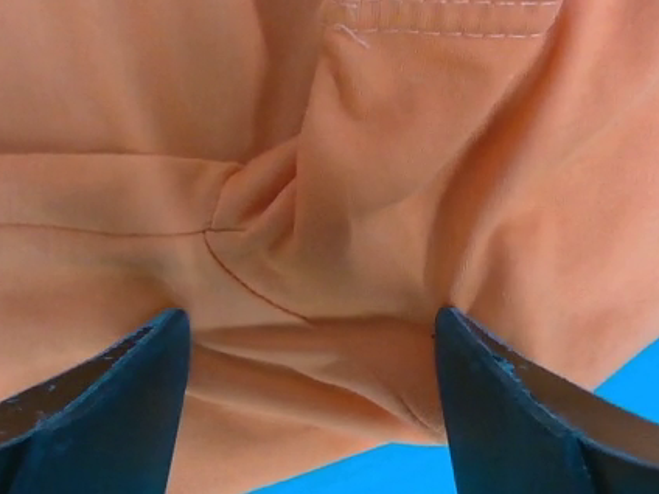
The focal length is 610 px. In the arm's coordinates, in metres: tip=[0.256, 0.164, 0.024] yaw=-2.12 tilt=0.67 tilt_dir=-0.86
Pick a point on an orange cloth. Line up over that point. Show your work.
Orange cloth: pixel (338, 6)
Going straight down, the gripper lands at: (310, 320)
Offset right in the picture ~ 0.001 m
Offset up in the picture ~ 0.071 m
Picture right, in the arm's axes = (cos(yaw), sin(yaw)) = (cos(-2.12), sin(-2.12)) = (-0.522, -0.853)
Picture up, in the arm's axes = (-sin(yaw), cos(yaw)) = (0.853, -0.522)
Move = offset right * picture right + offset up * picture up = 0.001 * (-0.522, -0.853) + 0.071 * (0.853, -0.522) = (0.060, -0.038) m
New position = tip + move = (0.256, 0.164) + (0.060, -0.038) = (0.316, 0.126) m
Length of the move = sqrt(0.060**2 + (-0.038)**2) = 0.071 m
Lined up before the move (within 0.02 m)? 0.071 >= 0.02, so no
